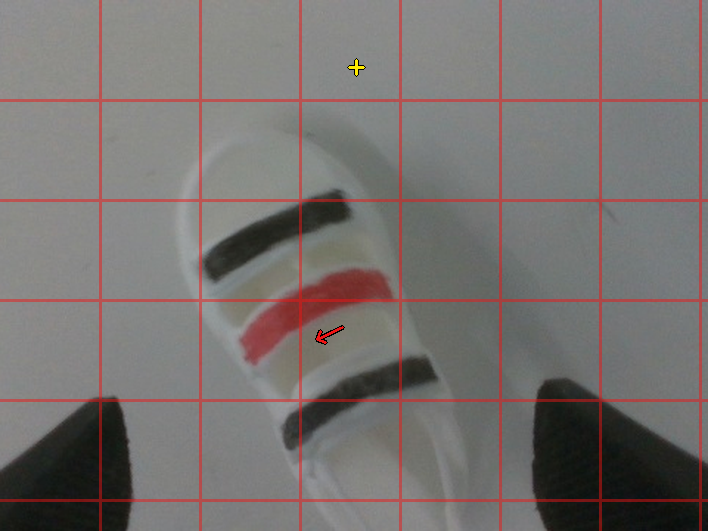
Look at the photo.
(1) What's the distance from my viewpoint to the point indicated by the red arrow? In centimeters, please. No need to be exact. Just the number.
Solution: 17
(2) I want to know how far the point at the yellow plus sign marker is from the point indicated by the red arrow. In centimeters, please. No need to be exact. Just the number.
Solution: 9
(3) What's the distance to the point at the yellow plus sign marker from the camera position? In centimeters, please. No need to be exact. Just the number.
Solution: 20
